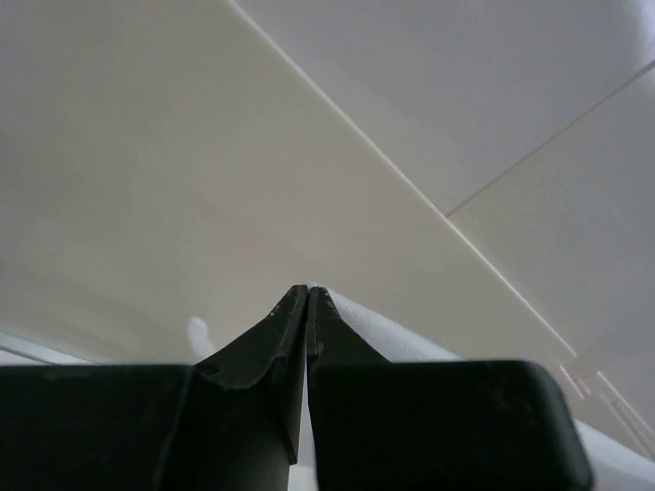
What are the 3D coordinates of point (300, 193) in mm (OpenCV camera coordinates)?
(-24, -70, 485)

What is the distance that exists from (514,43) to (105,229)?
0.507 m

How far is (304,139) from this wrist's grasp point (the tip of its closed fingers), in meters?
0.327

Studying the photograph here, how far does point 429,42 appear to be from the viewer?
16.08 inches

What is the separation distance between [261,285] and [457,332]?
1.225 feet

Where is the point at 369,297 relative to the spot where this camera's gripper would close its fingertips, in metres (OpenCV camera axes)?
(0.082, 0.054, 0.468)

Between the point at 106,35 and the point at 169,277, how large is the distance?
0.966 feet

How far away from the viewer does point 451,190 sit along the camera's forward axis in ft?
1.749

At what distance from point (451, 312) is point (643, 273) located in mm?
344

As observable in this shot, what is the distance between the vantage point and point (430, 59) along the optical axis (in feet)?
1.378

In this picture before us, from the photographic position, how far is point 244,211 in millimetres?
488

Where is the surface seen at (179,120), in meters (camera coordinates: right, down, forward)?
(-0.144, -0.135, 0.409)

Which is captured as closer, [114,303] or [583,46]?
[583,46]

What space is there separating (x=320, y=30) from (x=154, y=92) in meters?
0.174

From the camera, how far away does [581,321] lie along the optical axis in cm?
75.9

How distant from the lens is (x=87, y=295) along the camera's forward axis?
53.6cm

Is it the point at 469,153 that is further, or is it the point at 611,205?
the point at 611,205

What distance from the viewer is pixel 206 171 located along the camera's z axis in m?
0.448

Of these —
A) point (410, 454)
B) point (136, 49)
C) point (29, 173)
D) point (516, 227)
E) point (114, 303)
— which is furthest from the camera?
point (516, 227)

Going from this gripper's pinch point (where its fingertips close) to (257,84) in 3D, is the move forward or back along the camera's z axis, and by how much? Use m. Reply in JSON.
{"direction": "forward", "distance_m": 0.252}

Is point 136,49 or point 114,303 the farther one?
point 114,303

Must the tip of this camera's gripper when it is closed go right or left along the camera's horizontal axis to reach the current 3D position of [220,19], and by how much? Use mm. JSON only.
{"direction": "left", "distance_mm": 86}

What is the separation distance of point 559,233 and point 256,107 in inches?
19.23

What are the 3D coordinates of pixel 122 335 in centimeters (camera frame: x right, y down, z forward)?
(-29.6, 12.6, 59.4)

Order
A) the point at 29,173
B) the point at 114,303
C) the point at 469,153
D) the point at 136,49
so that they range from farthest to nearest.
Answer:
the point at 114,303, the point at 469,153, the point at 29,173, the point at 136,49

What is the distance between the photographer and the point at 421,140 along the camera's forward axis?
47.7 cm

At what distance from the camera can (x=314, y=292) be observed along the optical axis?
135 millimetres
